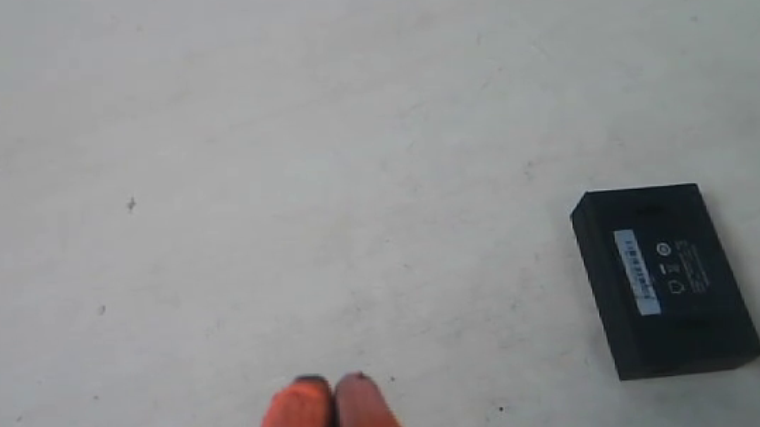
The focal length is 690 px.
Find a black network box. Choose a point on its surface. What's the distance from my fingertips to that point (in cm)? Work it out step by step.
Where the fingertips would meet: pixel (337, 425), depth ≈ 12.0 cm
Black network box: pixel (671, 306), depth ≈ 29.5 cm
Ahead = object depth - fingertip depth = 29.5 - 12.0 = 17.5 cm
Right of the fingertips ≈ 14.3 cm
Down from the fingertips ≈ -0.4 cm
Distance = √(ahead² + right² + down²) = √(17.5² + 14.3² + (-0.4)²) = 22.6 cm
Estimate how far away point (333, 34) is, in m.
0.39
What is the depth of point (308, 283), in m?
0.32
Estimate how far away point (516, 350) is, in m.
0.31
